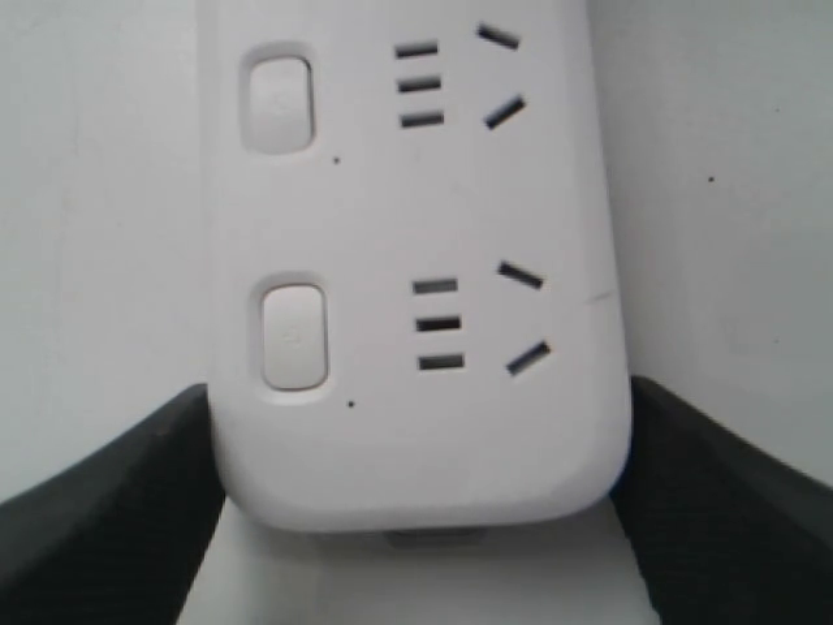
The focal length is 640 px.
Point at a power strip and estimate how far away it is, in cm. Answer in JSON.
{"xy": [421, 371], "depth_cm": 10.1}
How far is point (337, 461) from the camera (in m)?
0.100
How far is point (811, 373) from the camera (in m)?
0.125
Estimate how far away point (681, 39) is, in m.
0.135
